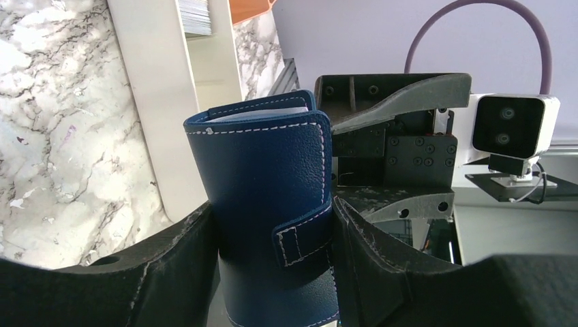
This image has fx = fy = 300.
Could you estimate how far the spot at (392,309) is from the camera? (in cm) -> 6.1 cm
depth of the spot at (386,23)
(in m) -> 0.677 m
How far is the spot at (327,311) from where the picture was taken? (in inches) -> 5.4 in
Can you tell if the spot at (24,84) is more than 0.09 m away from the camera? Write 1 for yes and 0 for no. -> 1
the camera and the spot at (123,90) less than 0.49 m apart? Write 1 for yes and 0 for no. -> 1
